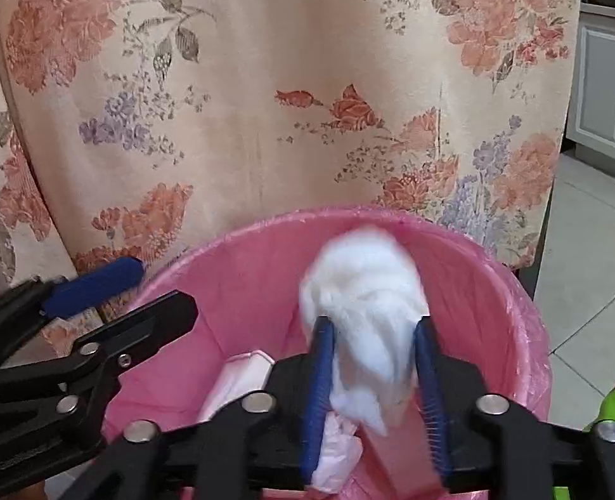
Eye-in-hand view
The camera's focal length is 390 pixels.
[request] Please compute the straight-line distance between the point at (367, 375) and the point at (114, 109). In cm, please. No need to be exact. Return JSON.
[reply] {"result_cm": 25}
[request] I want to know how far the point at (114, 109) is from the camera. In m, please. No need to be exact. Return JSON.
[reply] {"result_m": 0.25}
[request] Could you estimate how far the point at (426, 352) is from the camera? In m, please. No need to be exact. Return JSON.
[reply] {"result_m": 0.10}
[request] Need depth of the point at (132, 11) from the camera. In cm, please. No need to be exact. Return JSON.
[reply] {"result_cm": 23}
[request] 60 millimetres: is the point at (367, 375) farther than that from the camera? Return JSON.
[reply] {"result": true}
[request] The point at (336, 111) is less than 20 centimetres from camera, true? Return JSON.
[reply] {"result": false}
